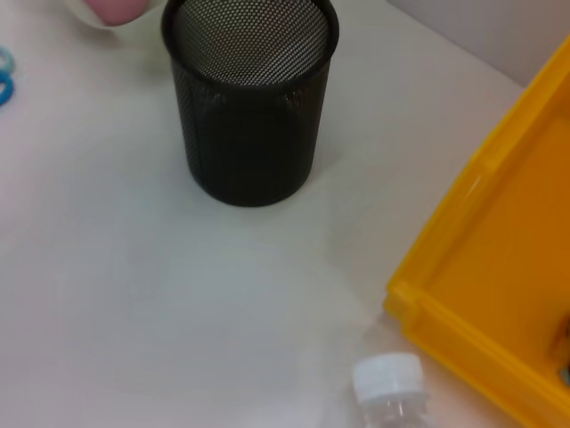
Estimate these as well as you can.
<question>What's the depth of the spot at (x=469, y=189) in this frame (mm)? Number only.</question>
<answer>219</answer>
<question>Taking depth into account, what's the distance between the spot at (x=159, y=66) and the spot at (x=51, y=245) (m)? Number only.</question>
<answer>0.147</answer>
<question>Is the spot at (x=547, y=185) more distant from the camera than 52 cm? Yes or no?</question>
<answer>no</answer>
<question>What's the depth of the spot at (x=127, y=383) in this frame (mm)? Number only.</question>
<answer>267</answer>
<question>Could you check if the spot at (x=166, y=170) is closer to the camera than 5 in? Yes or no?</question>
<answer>no</answer>
